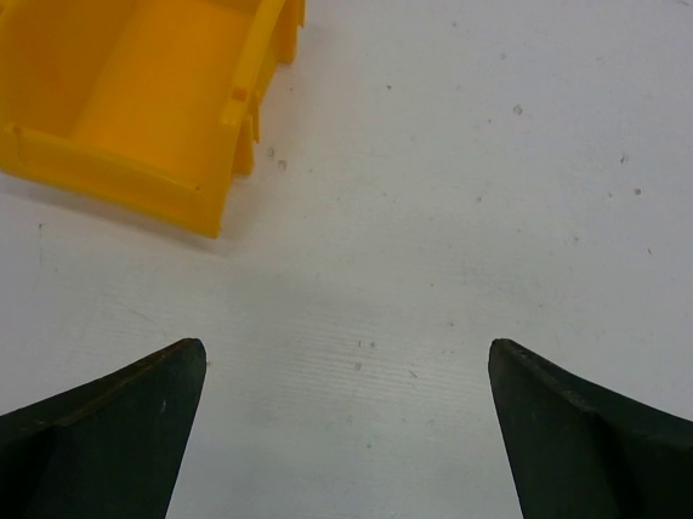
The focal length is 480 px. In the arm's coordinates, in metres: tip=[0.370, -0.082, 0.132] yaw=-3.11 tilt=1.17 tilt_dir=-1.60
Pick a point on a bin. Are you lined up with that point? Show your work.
Bin: pixel (130, 109)
Where the gripper would land if lowered straight down: (314, 409)
Offset right in the image ≈ -0.122 m
Offset up in the image ≈ 0.178 m
Image right, in the arm's axes = (cos(yaw), sin(yaw)) = (cos(-3.11), sin(-3.11)) = (-1.000, -0.032)
Image up, in the arm's axes = (-sin(yaw), cos(yaw)) = (0.032, -1.000)
Move = offset right × image right + offset up × image up = -0.122 × (-1.000, -0.032) + 0.178 × (0.032, -1.000) = (0.128, -0.174) m
New position = tip + move = (0.370, -0.082) + (0.128, -0.174) = (0.498, -0.256) m
Distance to move = √(0.128² + (-0.174)²) = 0.216 m
Lined up (within 0.02 m)? 0.216 ≥ 0.02, so no
